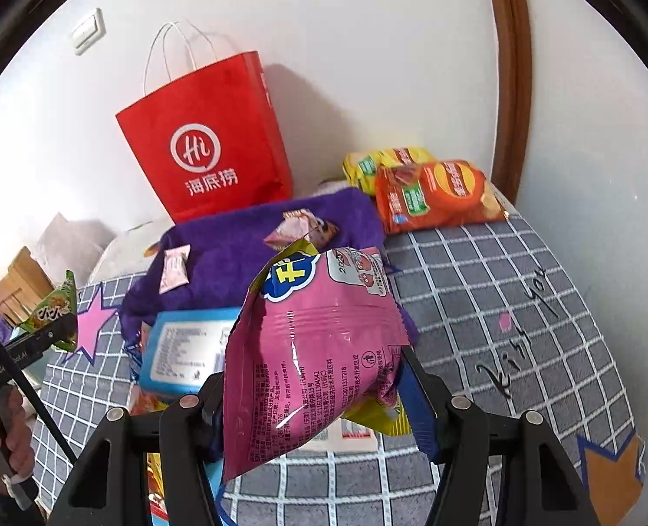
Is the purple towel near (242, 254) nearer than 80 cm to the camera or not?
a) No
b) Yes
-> b
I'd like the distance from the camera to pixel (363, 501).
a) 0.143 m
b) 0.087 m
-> a
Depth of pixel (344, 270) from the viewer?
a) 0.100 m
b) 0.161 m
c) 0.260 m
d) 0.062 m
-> a
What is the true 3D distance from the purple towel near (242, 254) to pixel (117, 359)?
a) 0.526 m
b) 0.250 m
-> b
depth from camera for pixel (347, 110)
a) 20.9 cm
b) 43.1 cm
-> b
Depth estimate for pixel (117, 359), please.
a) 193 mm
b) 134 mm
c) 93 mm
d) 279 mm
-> d
